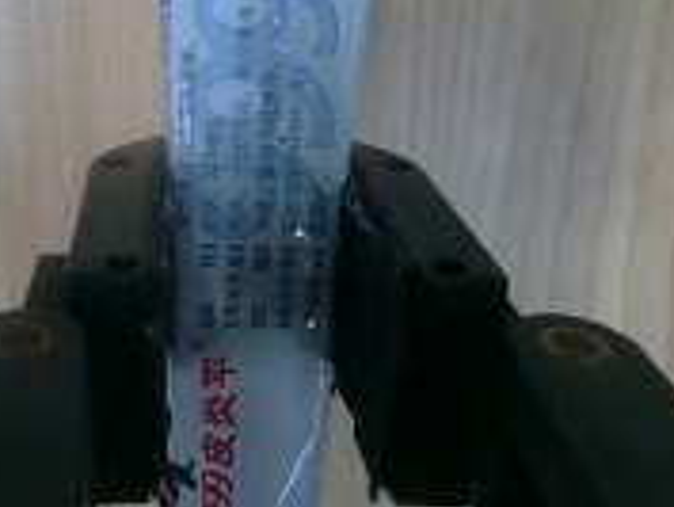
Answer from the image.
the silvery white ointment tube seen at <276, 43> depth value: 3.2 in.
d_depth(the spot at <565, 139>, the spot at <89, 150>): 1.2 in.
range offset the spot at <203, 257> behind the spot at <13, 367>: 1.0 in.
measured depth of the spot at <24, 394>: 2.5 in.
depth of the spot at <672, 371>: 9.3 in.
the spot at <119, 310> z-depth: 3.0 in.
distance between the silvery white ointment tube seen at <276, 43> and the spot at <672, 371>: 7.3 in.
